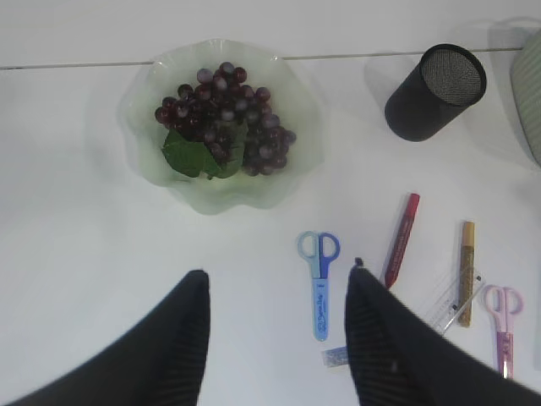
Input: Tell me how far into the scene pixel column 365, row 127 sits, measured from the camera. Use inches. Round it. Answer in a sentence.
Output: Pixel column 365, row 127 has a depth from the camera of 22 in.
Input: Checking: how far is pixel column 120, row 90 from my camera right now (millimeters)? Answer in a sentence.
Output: The distance from the camera to pixel column 120, row 90 is 524 mm.
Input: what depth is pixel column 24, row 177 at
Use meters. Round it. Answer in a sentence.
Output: The distance between the lens and pixel column 24, row 177 is 0.48 m.
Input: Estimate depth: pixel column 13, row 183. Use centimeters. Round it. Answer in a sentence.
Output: Pixel column 13, row 183 sits 47 cm from the camera.
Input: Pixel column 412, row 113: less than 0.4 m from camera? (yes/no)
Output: no
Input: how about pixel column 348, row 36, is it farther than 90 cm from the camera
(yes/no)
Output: no
